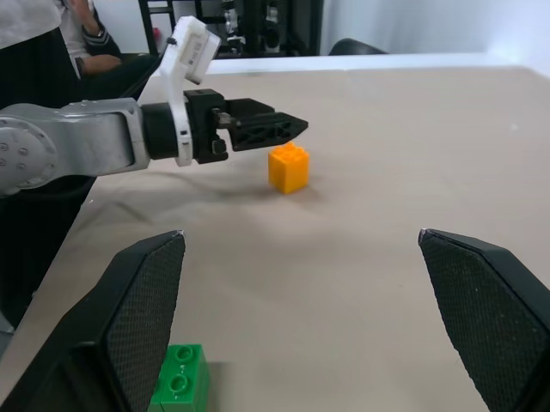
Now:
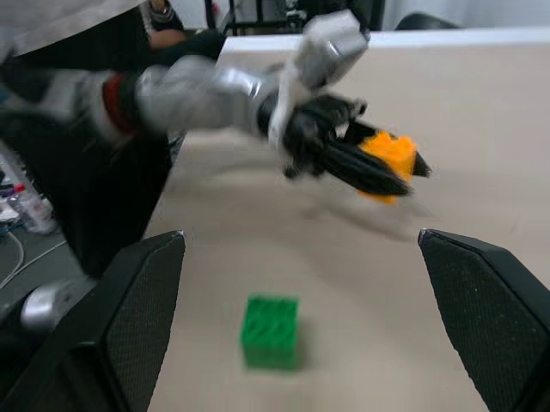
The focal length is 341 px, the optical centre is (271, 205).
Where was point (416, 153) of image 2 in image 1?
moved
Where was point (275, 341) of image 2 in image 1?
[170, 398]
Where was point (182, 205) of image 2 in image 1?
[92, 242]
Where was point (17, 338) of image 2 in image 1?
out of view
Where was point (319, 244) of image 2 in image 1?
[238, 276]
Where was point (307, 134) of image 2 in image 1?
moved
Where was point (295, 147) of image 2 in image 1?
moved
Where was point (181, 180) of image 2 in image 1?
[94, 214]
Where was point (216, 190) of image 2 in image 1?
[131, 223]
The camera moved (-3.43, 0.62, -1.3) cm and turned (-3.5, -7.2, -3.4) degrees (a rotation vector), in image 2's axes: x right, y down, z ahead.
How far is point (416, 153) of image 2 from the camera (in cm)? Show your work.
Same point in image 1: it moved, so can't triangulate
Estimated depth: about 28.2 cm
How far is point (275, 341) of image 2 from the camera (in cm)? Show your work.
Same point in image 1: (170, 398)
Lens distortion: small
With the camera's turn undone = (170, 398) rotated by (3.5, 7.2, 3.4) degrees = (208, 362)
Parallax in x = 208 - 275 = -67 px
Pixels from centre = 208 - 271 = -63 px
Depth = (focal length * move right - pixels from centre * move ahead) / parallax = (341 * (-3.43) - (-63) * (-1.3)) / (-67) = (-1169.63 - 81.9) / (-67) = -1251.53 / (-67) = 18.7 cm
